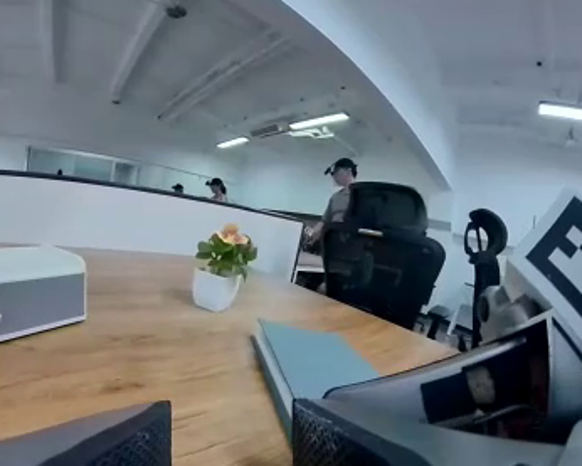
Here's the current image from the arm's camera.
Operator: Find the distance between the spot at (416,216) and the spot at (276,116). (Unit: inches)
Robot: They're about 191.9 inches apart.
Operator: What's the camera depth reading for the spot at (224,460)? (Unit: inches)
Robot: Estimated at 5.1 inches.
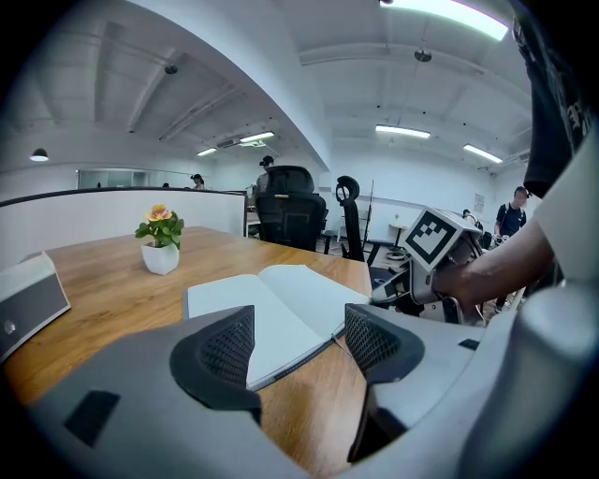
Operator: Find the distance between the spot at (226,128) and the spot at (234,120). (Unit: inches)
Robot: They're about 24.6 inches apart.
Operator: What's the camera depth reading for the spot at (234,120)? (Unit: inches)
Robot: Estimated at 125.5 inches.
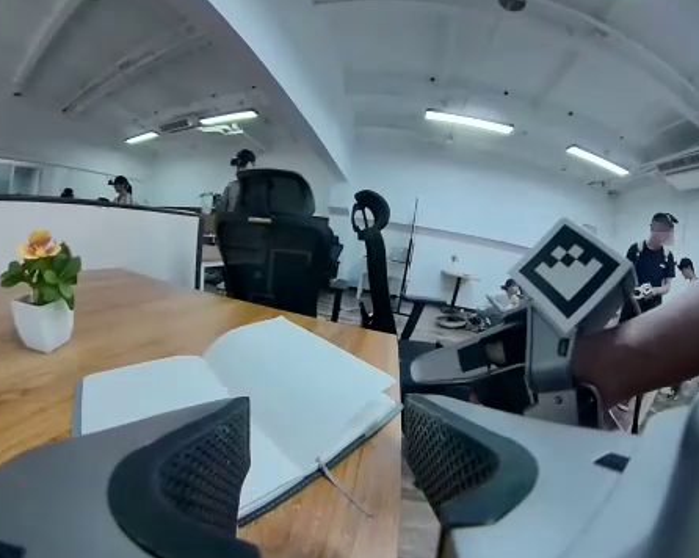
Operator: Find the distance between the spot at (315,107) and the spot at (323,184). (Unit: inches)
Robot: They're about 82.7 inches apart.
Operator: What's the camera depth reading for the spot at (391,71)? (Unit: inches)
Robot: Estimated at 106.4 inches.
